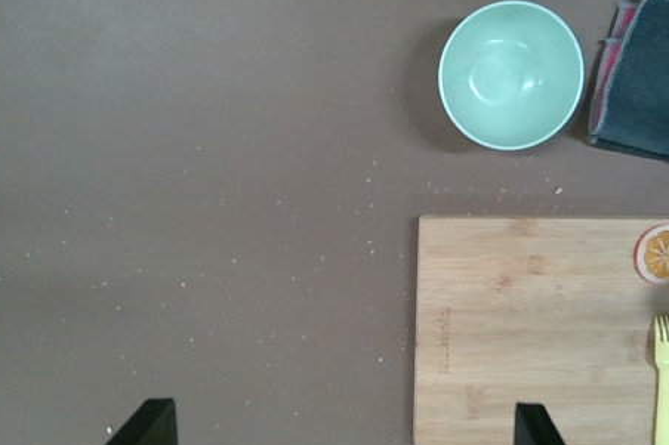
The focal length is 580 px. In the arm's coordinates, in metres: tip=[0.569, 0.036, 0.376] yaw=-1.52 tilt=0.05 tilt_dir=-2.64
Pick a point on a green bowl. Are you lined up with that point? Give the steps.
Green bowl: pixel (512, 74)
Going straight down, the gripper lands at: (364, 207)
Error right in the picture ≈ 0.133 m
Error up in the picture ≈ 0.119 m
Picture right, in the arm's axes = (cos(yaw), sin(yaw)) = (cos(-1.52), sin(-1.52)) = (0.051, -0.999)
Picture up, in the arm's axes = (-sin(yaw), cos(yaw)) = (0.999, 0.051)
Move = error right × picture right + error up × picture up = 0.133 × (0.051, -0.999) + 0.119 × (0.999, 0.051) = (0.126, -0.127) m
Target = tip + move = (0.569, 0.036) + (0.126, -0.127) = (0.695, -0.091) m
Length of the move = √(0.126² + (-0.127)²) = 0.179 m
Lined up (within 0.02 m)? 0.179 ≥ 0.02, so no
